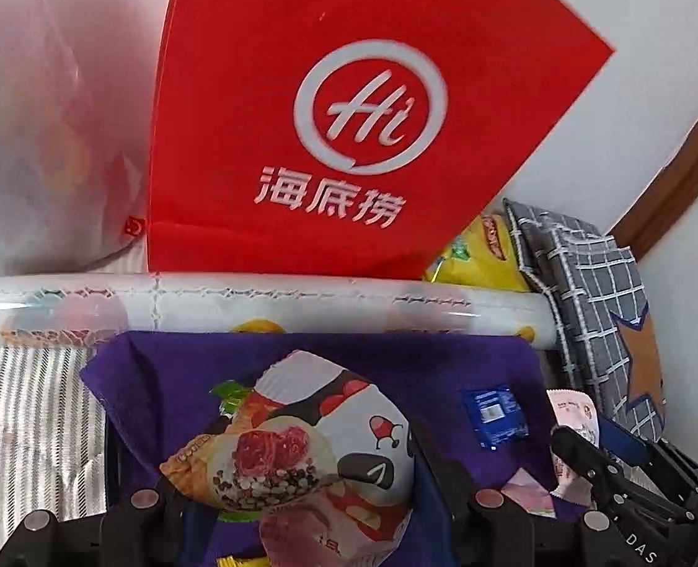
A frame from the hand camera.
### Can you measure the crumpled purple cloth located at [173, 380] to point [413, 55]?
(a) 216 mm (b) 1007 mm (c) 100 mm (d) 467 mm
a

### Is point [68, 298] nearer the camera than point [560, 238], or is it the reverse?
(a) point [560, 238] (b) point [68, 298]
b

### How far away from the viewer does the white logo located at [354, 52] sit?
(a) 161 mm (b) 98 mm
a

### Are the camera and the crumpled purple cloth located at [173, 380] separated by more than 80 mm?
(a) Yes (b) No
a

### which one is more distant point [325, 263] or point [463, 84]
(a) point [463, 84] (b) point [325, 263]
b

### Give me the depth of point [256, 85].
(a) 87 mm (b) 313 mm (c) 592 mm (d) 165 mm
d

